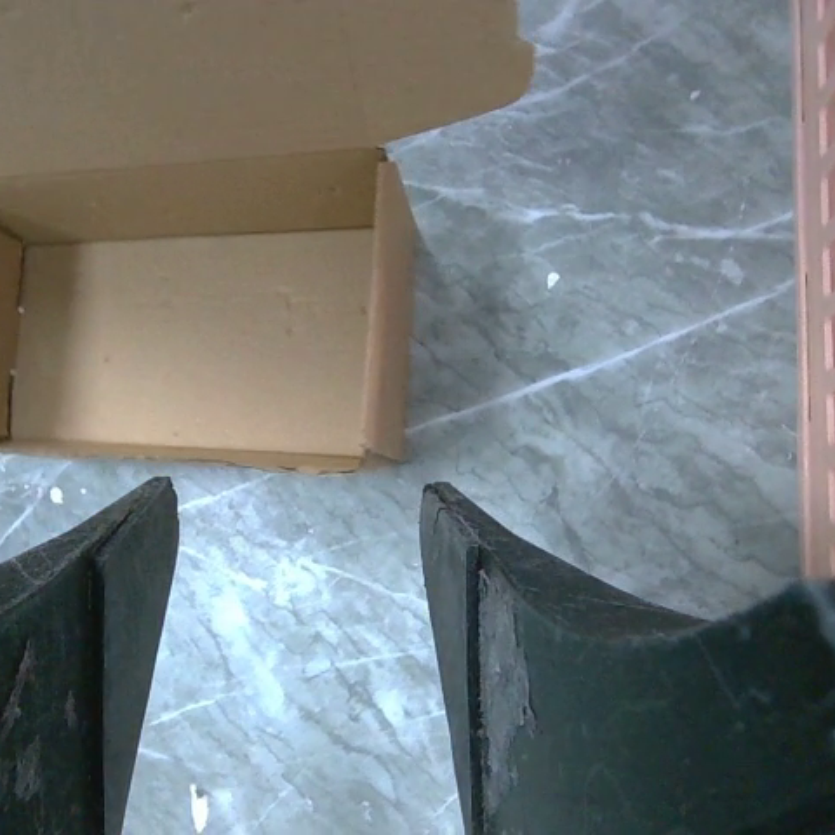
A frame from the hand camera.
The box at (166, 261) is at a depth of 28 cm.
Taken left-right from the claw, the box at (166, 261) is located 6 cm left.
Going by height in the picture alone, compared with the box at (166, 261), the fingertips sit lower.
